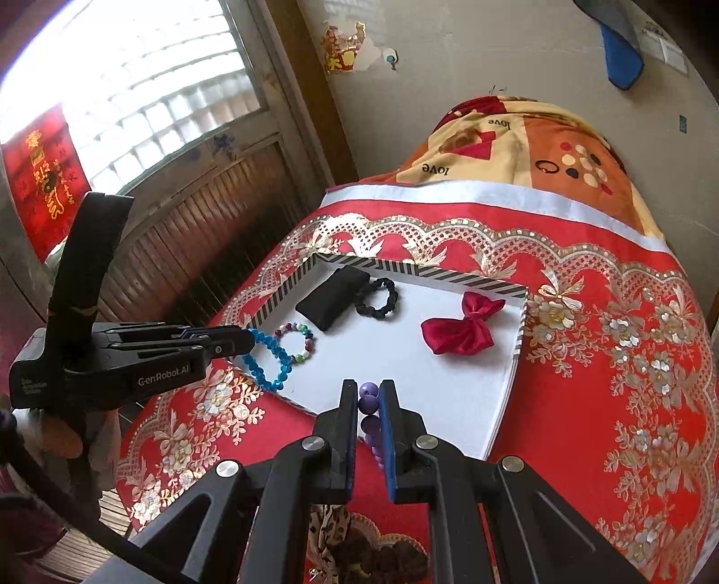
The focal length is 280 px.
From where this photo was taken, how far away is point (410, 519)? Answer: 19.2 cm.
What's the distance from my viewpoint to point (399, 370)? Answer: 29.8 cm.
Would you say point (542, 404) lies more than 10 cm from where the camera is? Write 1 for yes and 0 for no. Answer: 1
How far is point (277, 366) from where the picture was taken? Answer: 34.5 cm.
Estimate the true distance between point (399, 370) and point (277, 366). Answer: 15.8 cm.
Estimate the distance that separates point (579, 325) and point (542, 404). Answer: 12.4 cm.
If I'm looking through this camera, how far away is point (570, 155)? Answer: 35.4 cm.
